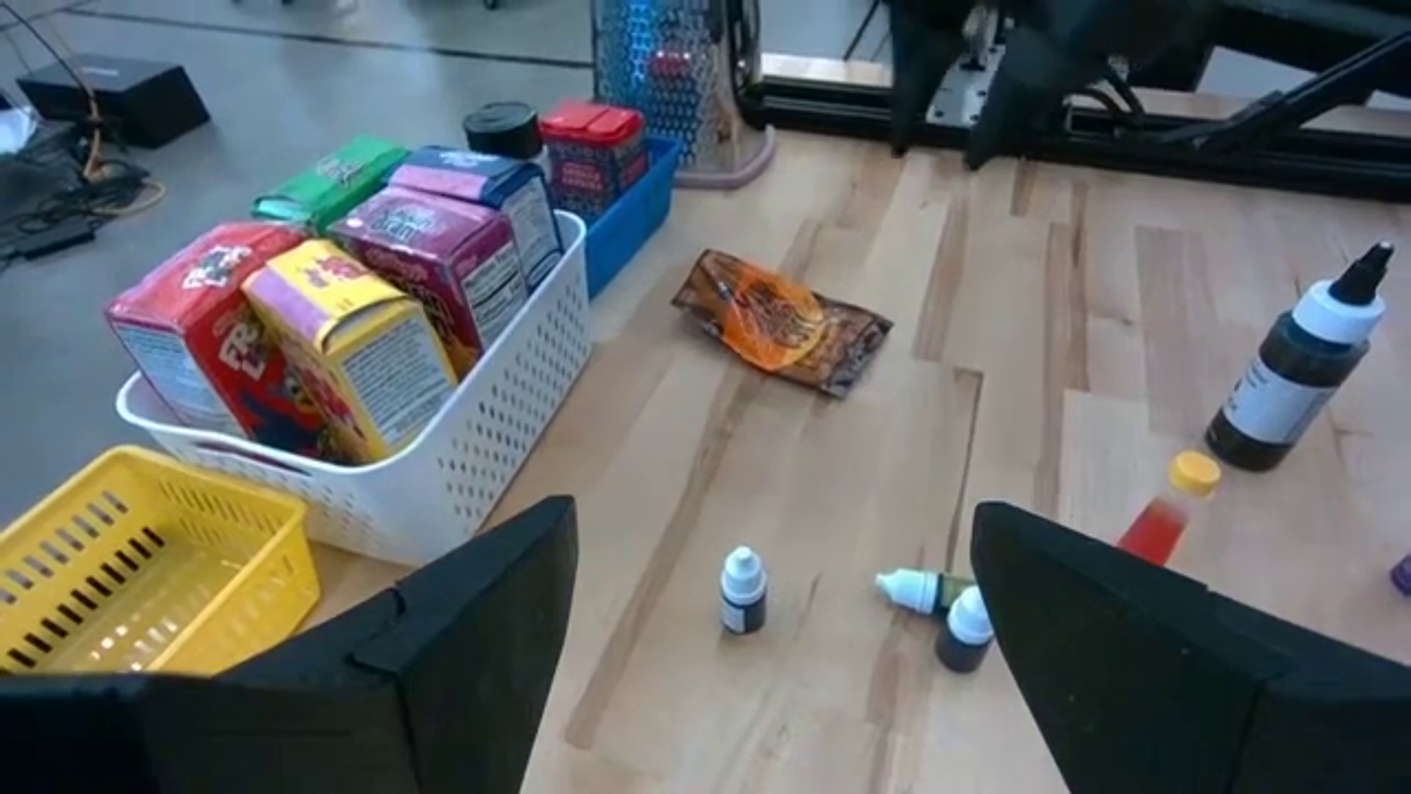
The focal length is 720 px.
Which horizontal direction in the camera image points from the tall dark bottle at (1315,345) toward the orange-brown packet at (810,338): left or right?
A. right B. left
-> B
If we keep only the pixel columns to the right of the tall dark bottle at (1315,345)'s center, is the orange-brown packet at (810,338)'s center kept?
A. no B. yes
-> A
